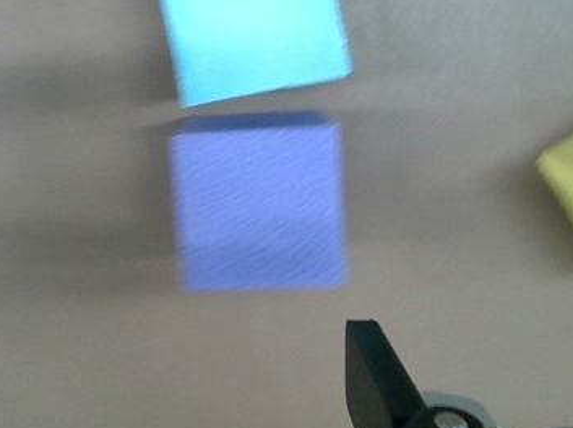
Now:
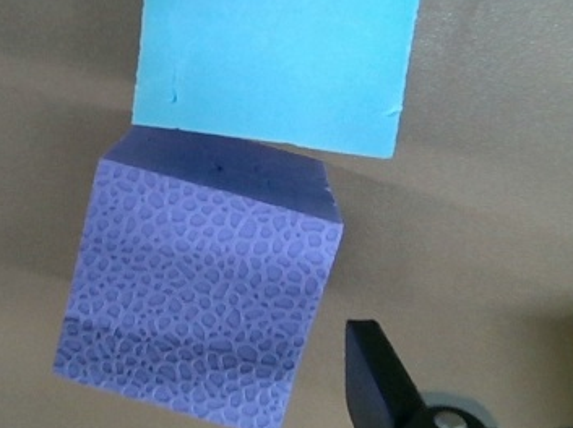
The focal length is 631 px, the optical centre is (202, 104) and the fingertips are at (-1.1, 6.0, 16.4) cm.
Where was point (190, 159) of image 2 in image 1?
[229, 123]
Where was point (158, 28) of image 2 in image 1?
[186, 43]
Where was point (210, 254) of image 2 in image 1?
[259, 173]
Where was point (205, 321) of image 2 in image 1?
[268, 221]
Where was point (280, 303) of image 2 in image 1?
[312, 192]
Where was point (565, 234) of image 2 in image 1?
[506, 104]
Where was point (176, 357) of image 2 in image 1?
[258, 251]
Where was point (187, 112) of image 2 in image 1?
[219, 87]
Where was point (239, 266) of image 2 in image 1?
[279, 176]
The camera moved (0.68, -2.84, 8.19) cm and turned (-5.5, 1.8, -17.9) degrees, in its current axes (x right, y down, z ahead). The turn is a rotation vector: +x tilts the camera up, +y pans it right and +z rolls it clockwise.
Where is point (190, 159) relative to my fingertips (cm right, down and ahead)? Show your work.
Match in image 1: (229, 123)
Lens distortion: small
With the camera's turn undone = (229, 123) rotated by (5.5, -1.8, 17.9) degrees = (212, 68)
Shift in y = 68 − 159 = -91 px
Pixels from centre = 68 − 104 = -36 px
Depth = (focal length × move down − pixels from centre × move ahead) ÷ shift = (631 × (-2.84) − (-36) × 8.19) ÷ (-91) = (-1792.04 − (-294.84)) ÷ (-91) = -1497.2 ÷ (-91) = 16.5 cm
Right of the camera = (x − centre x) × depth ÷ focal length = (190 − 202) × 16.5 ÷ 631 = -0.3 cm
Down from the camera = (y − centre y) × depth ÷ focal length = (159 − 104) × 16.5 ÷ 631 = 1.4 cm
From the fingertips = (right, down, depth) − fingertips = (-0.3, 1.4, 16.5) − (-1.1, 6.0, 16.4) = (0.8, -4.6, 0.1) cm
Would closing now pinch that exact spot? no
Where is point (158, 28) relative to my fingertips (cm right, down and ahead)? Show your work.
Match in image 1: (186, 43)
Lens distortion: small
With the camera's turn undone = (186, 43) rotated by (5.5, -1.8, 17.9) degrees = (195, -23)
Shift in y = -23 − 28 = -51 px
Pixels from centre = -23 − 104 = -127 px
Depth = (focal length × move down − pixels from centre × move ahead) ÷ shift = (631 × (-2.84) − (-127) × 8.19) ÷ (-51) = (-1792.04 − (-1040.13)) ÷ (-51) = -751.91 ÷ (-51) = 14.7 cm
Right of the camera = (x − centre x) × depth ÷ focal length = (158 − 202) × 14.7 ÷ 631 = -1.0 cm
Down from the camera = (y − centre y) × depth ÷ focal length = (28 − 104) × 14.7 ÷ 631 = -1.8 cm
From the fingertips = (right, down, depth) − fingertips = (-1.0, -1.8, 14.7) − (-1.1, 6.0, 16.4) = (0.1, -7.8, -1.7) cm
Would closing now pinch that exact spot? no
